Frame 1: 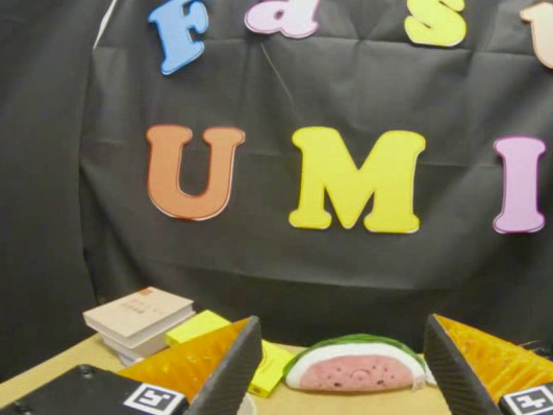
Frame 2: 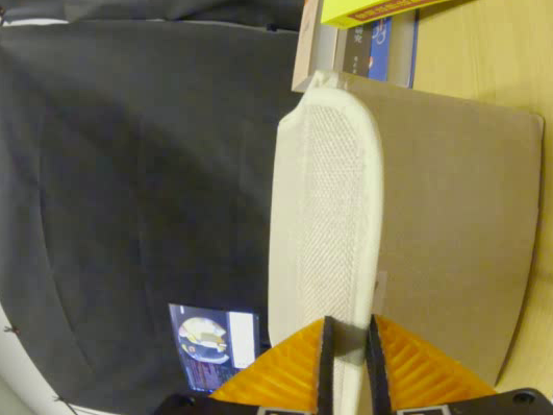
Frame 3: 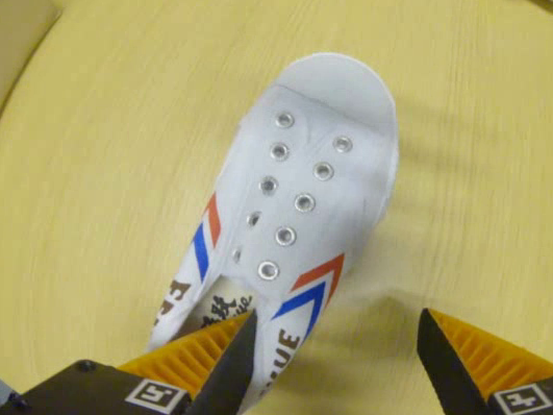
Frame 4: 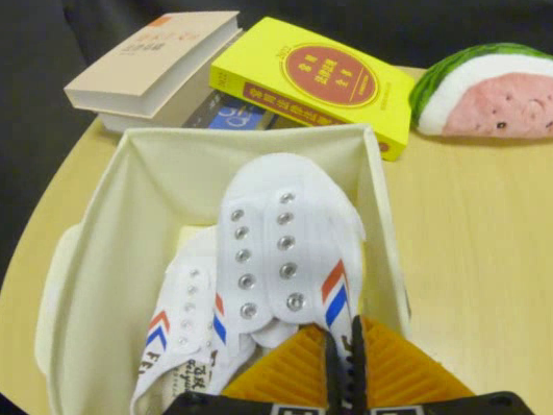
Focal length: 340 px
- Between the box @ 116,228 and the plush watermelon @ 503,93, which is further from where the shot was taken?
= plush watermelon
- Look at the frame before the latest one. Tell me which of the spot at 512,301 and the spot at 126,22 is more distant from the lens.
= spot at 126,22
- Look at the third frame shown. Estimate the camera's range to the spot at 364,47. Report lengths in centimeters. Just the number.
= 19.8
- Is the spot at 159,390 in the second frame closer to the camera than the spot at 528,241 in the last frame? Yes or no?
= No
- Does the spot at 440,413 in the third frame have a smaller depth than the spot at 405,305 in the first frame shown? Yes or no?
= Yes
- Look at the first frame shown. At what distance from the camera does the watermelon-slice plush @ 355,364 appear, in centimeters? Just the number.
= 58.0
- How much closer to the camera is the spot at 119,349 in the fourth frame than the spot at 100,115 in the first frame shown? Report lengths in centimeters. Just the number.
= 80.5
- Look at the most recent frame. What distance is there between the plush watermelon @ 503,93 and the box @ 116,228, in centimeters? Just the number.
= 44.2
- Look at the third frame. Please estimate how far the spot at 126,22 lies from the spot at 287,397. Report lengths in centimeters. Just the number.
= 32.8
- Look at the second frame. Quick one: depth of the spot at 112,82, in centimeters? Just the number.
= 94.1
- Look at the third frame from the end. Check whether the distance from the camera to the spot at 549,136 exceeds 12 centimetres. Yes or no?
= Yes
